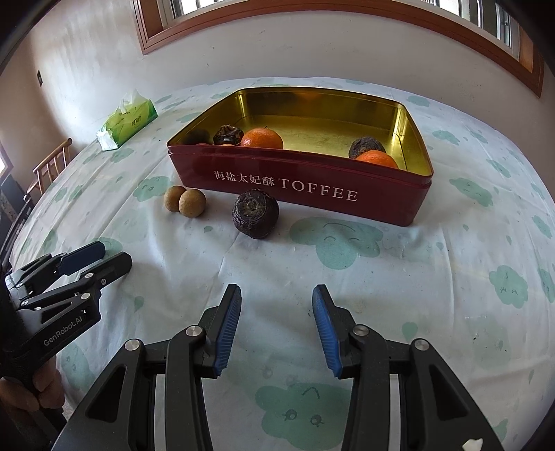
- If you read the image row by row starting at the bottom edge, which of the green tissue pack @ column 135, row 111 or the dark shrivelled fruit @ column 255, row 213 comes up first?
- The dark shrivelled fruit
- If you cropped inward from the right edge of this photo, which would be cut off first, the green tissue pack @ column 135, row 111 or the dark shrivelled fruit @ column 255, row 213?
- The dark shrivelled fruit
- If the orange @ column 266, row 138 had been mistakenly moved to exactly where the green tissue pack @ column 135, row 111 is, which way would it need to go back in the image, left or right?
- Right
